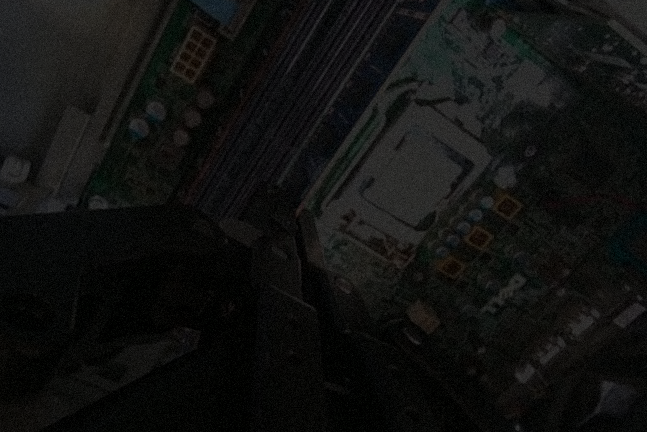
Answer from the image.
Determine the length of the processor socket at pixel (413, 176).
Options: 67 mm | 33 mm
67 mm
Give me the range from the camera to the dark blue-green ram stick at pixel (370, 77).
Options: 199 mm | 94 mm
199 mm
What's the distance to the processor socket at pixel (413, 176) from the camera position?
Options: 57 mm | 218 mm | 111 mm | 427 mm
218 mm
